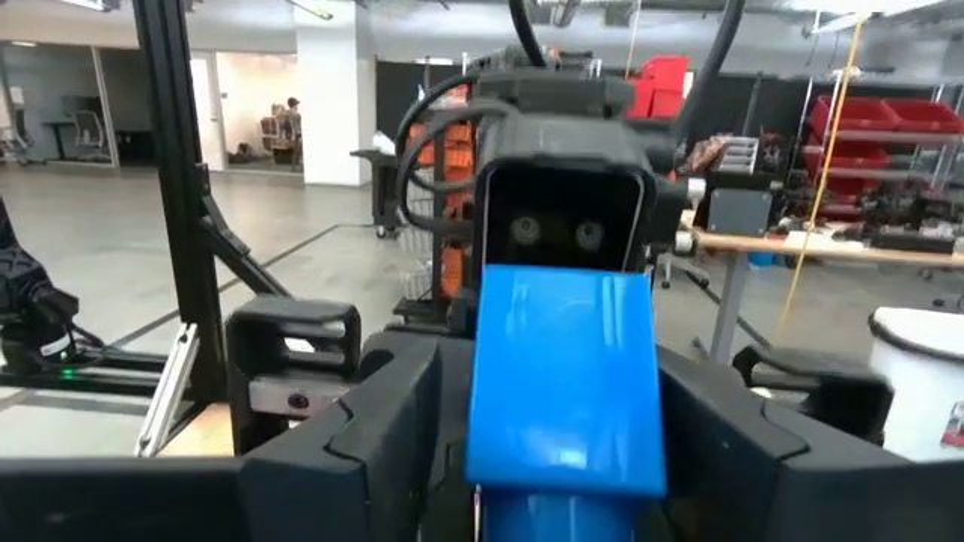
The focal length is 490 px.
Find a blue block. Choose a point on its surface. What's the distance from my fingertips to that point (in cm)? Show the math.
Where the fingertips would meet: at (531, 357), depth ≈ 10.9 cm
Blue block: at (564, 408), depth ≈ 8.2 cm
Ahead = object depth - fingertip depth = 8.2 - 10.9 = -2.7 cm
Right of the fingertips ≈ 0.3 cm
Down from the fingertips ≈ 0.4 cm
Total distance = √(ahead² + right² + down²) = √((-2.7)² + 0.3² + 0.4²) = 2.7 cm
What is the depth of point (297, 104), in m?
5.148
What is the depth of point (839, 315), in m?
3.220
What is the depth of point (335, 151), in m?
5.179
